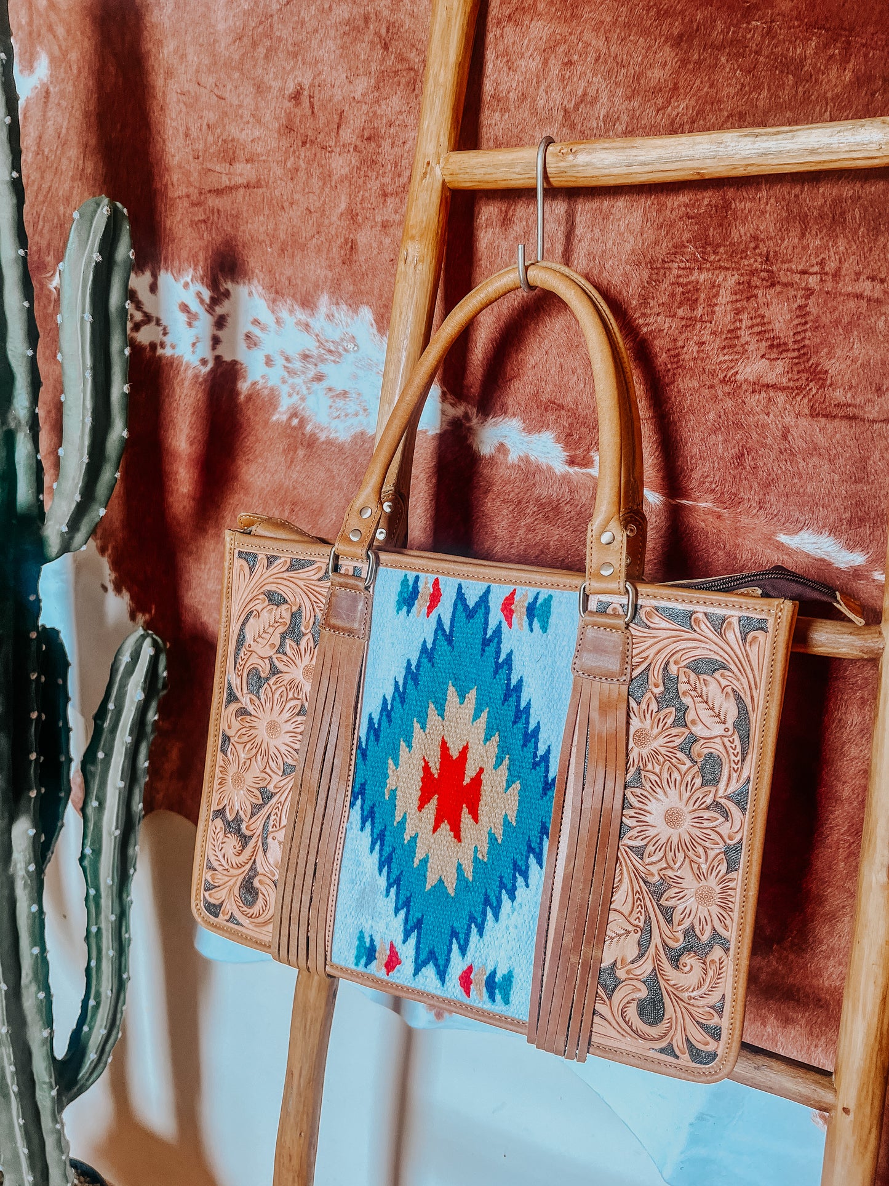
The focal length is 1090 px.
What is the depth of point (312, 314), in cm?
82.6
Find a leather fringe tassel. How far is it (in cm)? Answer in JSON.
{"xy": [581, 840], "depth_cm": 63.1}
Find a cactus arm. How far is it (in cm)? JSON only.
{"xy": [111, 850], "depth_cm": 83.5}
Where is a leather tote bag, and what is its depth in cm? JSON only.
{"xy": [501, 762], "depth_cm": 65.6}
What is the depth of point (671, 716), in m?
0.620
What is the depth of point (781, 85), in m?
0.665
